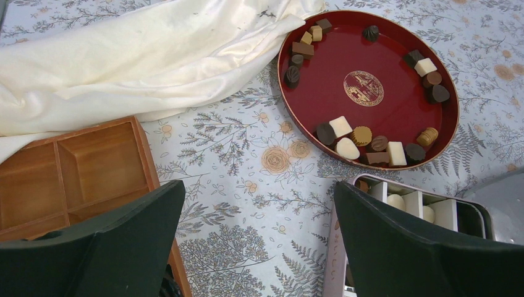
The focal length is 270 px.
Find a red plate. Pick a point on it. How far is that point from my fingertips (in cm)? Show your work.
Where the fingertips would meet: at (259, 185), depth ≈ 14.9 cm
Red plate: at (397, 116), depth ≈ 42.7 cm
Forward = object depth − fingertip depth = 42.7 − 14.9 = 27.8 cm
Right of the fingertips ≈ 21.9 cm
Down from the fingertips ≈ -7.6 cm
Straight-line distance = √(forward² + right² + down²) = √(27.8² + 21.9² + (-7.6)²) = 36.2 cm
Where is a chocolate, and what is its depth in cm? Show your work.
Pixel: (291, 77)
Edges: (291, 65), (291, 88)
Size in pixels = 88 − 65 = 23 px
True size ≈ 3.5 cm
Distance = focal length × true size / size in pixels = 270 × 3.5 / 23 = 41.1 cm
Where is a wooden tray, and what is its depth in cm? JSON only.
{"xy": [82, 171], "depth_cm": 32.7}
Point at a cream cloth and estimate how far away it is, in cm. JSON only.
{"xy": [159, 61], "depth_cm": 37.2}
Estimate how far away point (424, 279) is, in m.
0.067
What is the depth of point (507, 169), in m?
0.422
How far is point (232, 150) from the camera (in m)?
0.369
